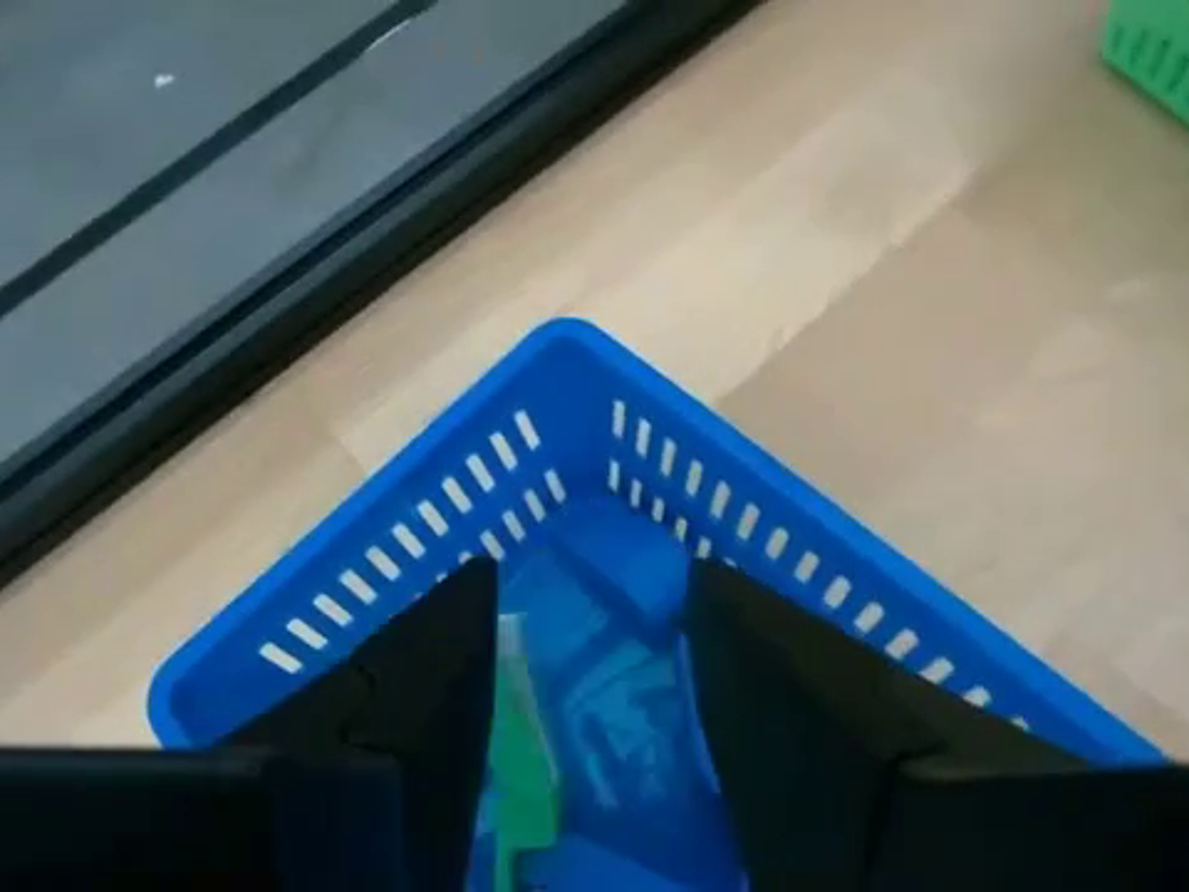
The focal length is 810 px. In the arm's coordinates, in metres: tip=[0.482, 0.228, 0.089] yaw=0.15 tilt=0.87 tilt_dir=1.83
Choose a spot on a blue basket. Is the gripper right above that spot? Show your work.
Blue basket: at (806, 571)
Going straight down, the gripper lands at: (611, 719)
Offset right in the picture ≈ 0.040 m
Offset up in the picture ≈ 0.019 m
Picture right, in the arm's axes = (cos(yaw), sin(yaw)) = (cos(0.15), sin(0.15)) = (0.989, 0.149)
Picture up, in the arm's axes = (-sin(yaw), cos(yaw)) = (-0.149, 0.989)
Move = offset right * picture right + offset up * picture up = 0.040 * (0.989, 0.149) + 0.019 * (-0.149, 0.989) = (0.037, 0.025) m
New position = tip + move = (0.482, 0.228) + (0.037, 0.025) = (0.519, 0.253) m
Length of the move = sqrt(0.037^2 + 0.025^2) = 0.045 m
Lined up (within 0.02 m)? 0.045 >= 0.02, so no
